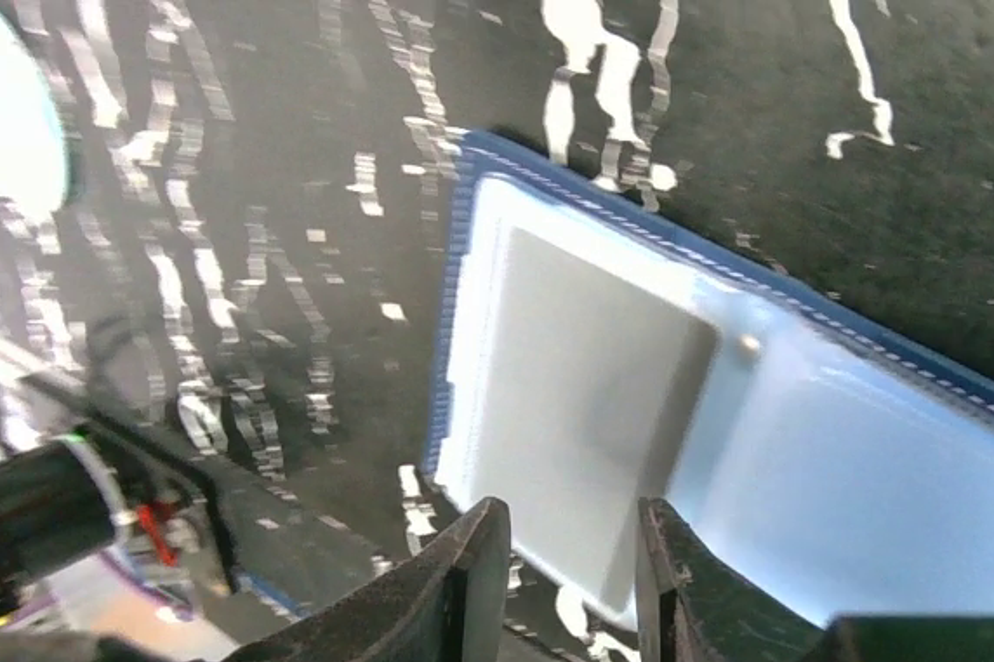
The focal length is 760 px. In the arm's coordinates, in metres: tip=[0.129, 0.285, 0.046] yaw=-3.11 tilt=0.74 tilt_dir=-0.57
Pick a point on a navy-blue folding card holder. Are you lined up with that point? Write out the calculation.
Navy-blue folding card holder: pixel (652, 372)
Where the gripper would land if it went straight down: (636, 462)
Offset right in the image ≈ 0.004 m
Offset up in the image ≈ 0.023 m
Image right, in the arm's axes = (cos(yaw), sin(yaw)) = (cos(-3.11), sin(-3.11)) = (-1.000, -0.032)
Image up, in the arm's axes = (-sin(yaw), cos(yaw)) = (0.032, -1.000)
Move = offset right * image right + offset up * image up = 0.004 * (-1.000, -0.032) + 0.023 * (0.032, -1.000) = (-0.003, -0.023) m
New position = tip + move = (0.129, 0.285) + (-0.003, -0.023) = (0.126, 0.262) m
Distance to move = sqrt((-0.003)^2 + (-0.023)^2) = 0.023 m
Lined up (within 0.02 m)? 0.023 >= 0.02, so no
